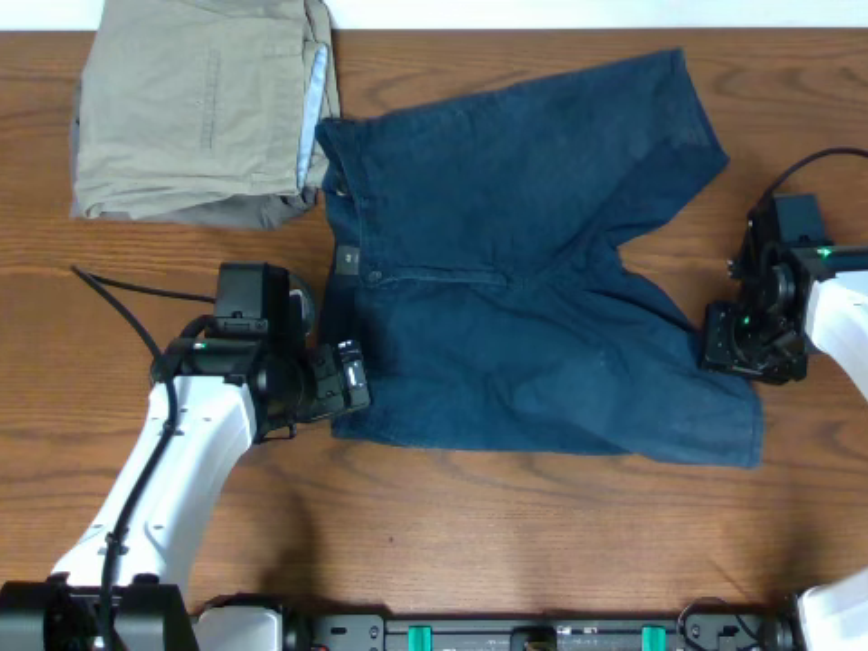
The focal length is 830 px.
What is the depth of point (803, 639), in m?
0.676
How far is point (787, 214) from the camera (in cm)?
71.1
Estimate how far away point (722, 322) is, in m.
0.806
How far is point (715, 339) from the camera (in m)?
0.800
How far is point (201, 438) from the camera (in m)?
0.528
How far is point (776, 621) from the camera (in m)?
0.707
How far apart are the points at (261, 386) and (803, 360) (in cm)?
51.3
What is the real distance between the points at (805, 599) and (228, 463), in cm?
46.8
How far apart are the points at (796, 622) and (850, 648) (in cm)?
8.3
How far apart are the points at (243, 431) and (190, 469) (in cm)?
7.5
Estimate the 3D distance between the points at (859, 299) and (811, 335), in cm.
5.4
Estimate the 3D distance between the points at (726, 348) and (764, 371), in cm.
4.2
